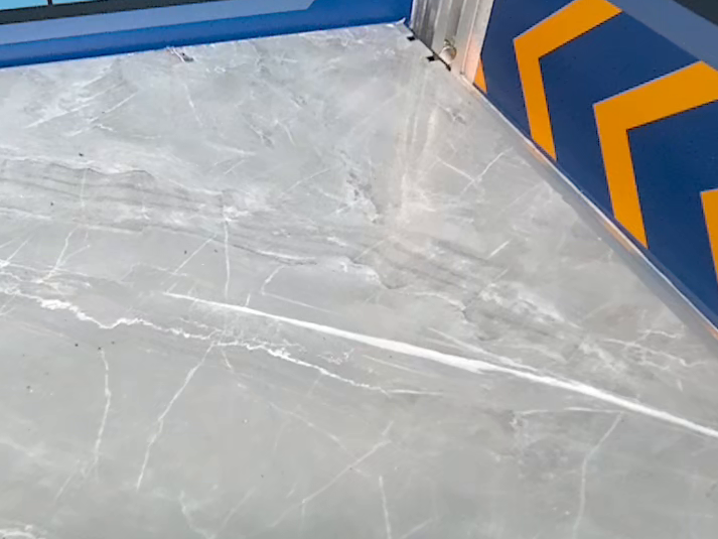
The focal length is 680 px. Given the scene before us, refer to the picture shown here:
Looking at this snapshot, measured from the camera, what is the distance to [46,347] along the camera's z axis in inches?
9.18

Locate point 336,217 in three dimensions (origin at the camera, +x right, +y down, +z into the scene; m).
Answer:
(-0.013, -0.022, 0.308)

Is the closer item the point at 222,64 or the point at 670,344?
the point at 670,344

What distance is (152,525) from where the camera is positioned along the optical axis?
192 mm

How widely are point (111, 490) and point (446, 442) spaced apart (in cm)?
11.0

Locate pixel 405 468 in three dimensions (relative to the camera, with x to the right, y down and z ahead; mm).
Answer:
(13, 60, 220)

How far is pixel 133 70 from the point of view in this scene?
0.383 meters

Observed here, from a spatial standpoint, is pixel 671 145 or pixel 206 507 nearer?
pixel 206 507

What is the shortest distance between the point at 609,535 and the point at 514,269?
11.2 centimetres

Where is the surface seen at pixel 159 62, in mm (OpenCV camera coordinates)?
(-120, -114, 391)

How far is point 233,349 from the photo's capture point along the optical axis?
9.67 inches

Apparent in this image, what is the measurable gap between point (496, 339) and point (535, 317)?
21 mm

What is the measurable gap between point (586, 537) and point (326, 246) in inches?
5.64

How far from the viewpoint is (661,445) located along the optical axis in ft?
0.792

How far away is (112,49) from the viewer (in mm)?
433

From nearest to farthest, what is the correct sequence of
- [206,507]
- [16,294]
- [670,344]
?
[206,507]
[16,294]
[670,344]

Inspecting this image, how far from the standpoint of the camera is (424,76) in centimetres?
41.2

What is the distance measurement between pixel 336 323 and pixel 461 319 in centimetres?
4.9

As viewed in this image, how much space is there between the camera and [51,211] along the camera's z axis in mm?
286

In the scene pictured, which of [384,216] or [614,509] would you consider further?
[384,216]

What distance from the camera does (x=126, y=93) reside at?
36.5 centimetres

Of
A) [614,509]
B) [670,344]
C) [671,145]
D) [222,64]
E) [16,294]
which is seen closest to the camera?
[614,509]

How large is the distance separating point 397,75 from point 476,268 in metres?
0.161
